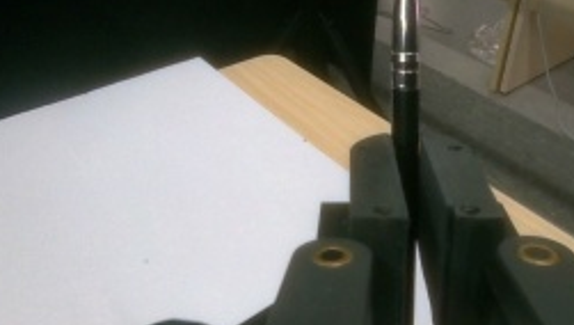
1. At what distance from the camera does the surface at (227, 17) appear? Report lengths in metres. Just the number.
1.186
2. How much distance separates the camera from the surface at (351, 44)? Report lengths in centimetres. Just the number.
140.4
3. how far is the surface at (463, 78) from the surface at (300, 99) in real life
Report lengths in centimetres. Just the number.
147.0
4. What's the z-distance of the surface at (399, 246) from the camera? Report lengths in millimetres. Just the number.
74
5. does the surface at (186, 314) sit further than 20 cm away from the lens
yes
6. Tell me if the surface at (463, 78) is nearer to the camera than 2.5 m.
yes
